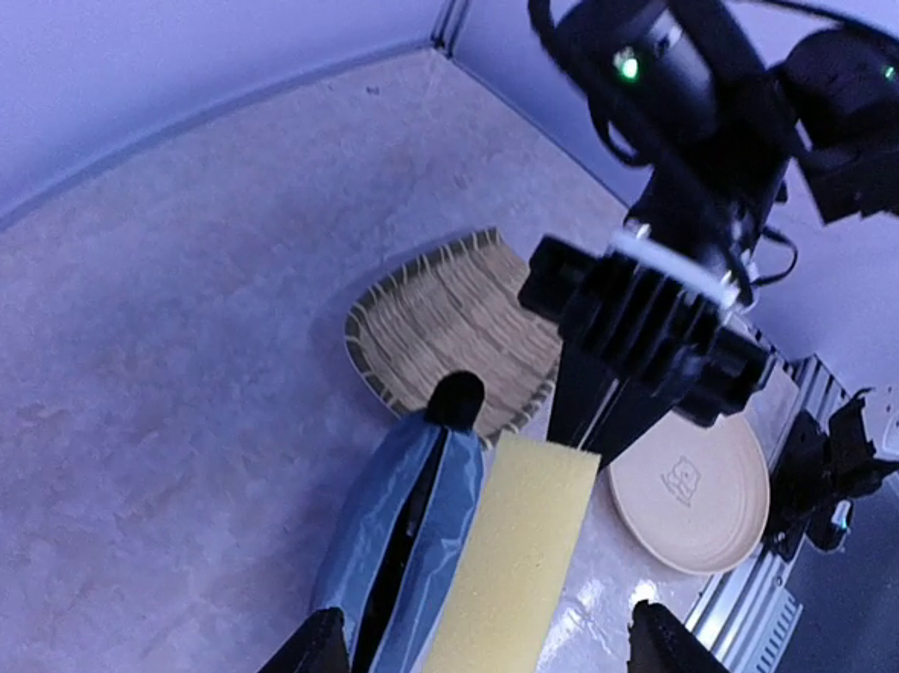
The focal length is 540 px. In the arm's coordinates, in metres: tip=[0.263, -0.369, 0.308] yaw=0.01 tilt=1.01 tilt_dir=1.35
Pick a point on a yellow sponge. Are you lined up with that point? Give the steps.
Yellow sponge: pixel (509, 579)
Where the gripper would land if it went straight down: (361, 639)
Offset right in the picture ≈ 0.022 m
Offset up in the picture ≈ 0.017 m
Picture right, in the arm's axes = (cos(yaw), sin(yaw)) = (cos(0.01), sin(0.01)) = (1.000, 0.010)
Picture up, in the arm's axes = (-sin(yaw), cos(yaw)) = (-0.010, 1.000)
Move = offset right * picture right + offset up * picture up = 0.022 * (1.000, 0.010) + 0.017 * (-0.010, 1.000) = (0.022, 0.017) m
Goal = tip + move = (0.263, -0.369) + (0.022, 0.017) = (0.285, -0.352) m
Length of the move = sqrt(0.022^2 + 0.017^2) = 0.028 m
Lined up (within 0.02 m)? 0.028 >= 0.02, so no
